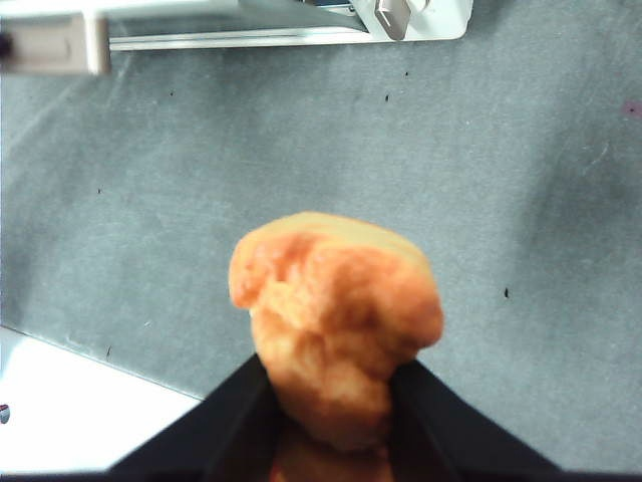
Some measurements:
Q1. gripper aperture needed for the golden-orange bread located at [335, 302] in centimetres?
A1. 3.9

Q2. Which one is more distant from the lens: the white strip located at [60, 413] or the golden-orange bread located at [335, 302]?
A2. white strip

